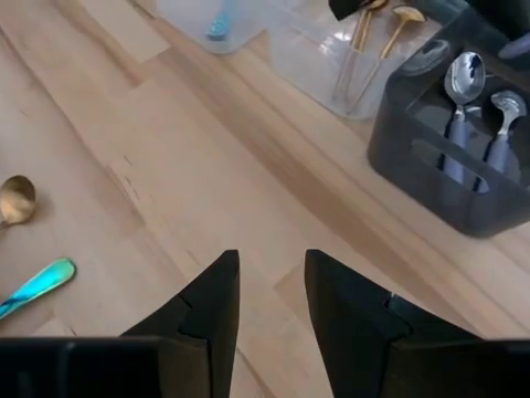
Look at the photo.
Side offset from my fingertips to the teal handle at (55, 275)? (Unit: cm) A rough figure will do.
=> left 15 centimetres
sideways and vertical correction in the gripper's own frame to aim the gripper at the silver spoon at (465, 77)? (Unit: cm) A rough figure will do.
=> right 20 centimetres, up 5 centimetres
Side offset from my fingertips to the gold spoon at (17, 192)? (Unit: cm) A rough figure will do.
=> left 20 centimetres
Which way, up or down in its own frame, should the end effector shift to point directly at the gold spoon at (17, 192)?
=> down
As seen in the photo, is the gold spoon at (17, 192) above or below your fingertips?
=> above
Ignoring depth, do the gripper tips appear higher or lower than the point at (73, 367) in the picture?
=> higher
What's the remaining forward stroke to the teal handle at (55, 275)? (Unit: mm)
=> ~135 millimetres
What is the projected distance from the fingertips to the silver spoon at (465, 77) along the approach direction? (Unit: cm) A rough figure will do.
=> ~26 centimetres
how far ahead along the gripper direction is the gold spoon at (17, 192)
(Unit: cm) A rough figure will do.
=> ~18 centimetres
